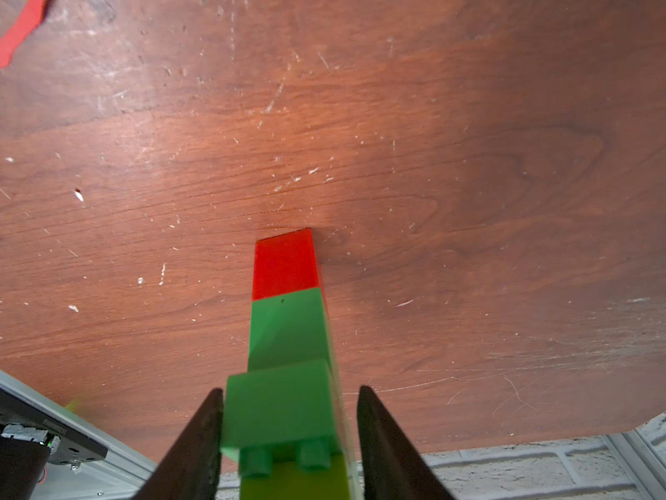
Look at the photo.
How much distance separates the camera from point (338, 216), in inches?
6.1 in
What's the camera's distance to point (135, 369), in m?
0.234 m
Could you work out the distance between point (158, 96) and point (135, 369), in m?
0.236 m
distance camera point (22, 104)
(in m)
0.091 m
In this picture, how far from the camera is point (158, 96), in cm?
10.0 cm
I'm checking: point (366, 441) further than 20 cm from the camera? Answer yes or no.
no
